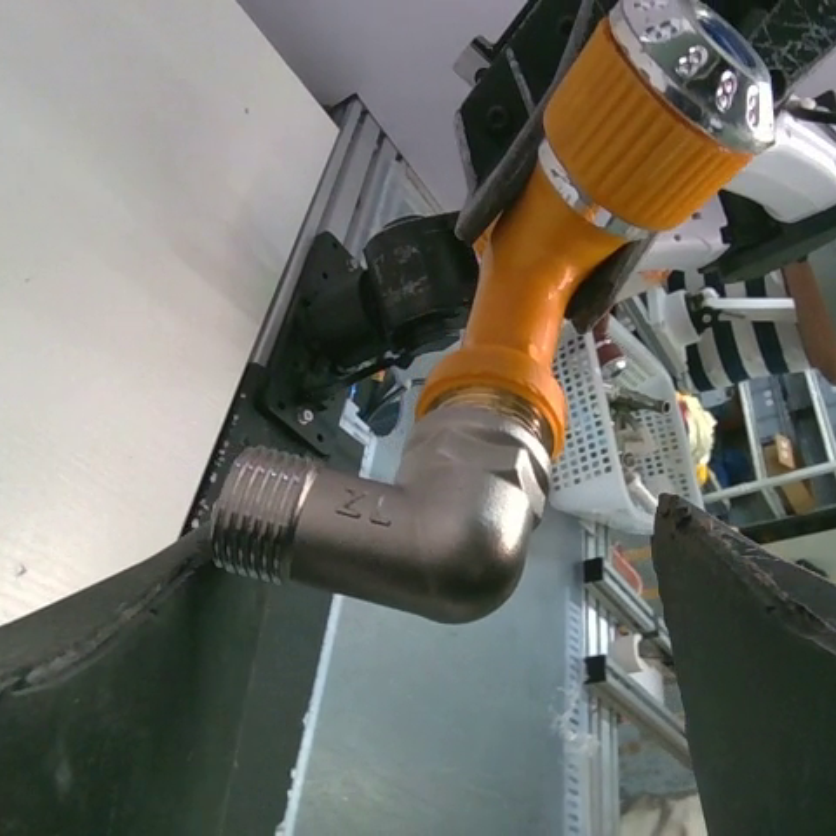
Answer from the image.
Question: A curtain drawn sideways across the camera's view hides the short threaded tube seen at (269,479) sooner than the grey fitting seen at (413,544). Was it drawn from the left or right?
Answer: left

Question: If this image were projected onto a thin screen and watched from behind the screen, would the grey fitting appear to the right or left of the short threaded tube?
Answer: left

